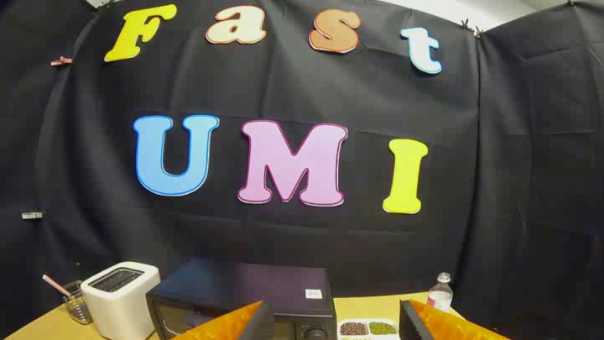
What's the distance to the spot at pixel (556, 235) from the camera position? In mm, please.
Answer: Approximately 602 mm
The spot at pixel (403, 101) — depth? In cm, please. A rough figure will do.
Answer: Approximately 100 cm
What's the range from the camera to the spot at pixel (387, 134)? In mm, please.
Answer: Approximately 978 mm
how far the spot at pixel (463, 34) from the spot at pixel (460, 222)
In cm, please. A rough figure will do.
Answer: Approximately 107 cm
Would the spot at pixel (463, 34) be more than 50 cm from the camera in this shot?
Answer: Yes
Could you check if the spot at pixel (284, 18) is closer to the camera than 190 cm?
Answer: Yes
